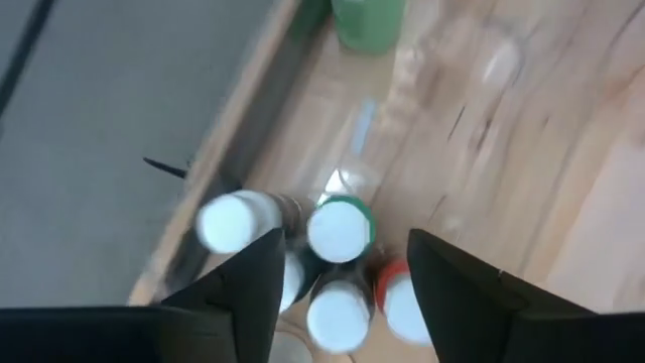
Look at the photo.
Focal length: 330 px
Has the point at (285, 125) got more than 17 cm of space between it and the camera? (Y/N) Y.
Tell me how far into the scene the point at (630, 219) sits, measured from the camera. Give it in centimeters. About 21.8 cm.
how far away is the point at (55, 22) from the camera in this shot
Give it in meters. 1.257 m from the camera.
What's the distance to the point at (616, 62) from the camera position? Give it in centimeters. Approximately 22.6 cm.
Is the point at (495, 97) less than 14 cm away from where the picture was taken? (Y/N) N.
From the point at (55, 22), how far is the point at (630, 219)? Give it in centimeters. They're about 175.3 cm apart.
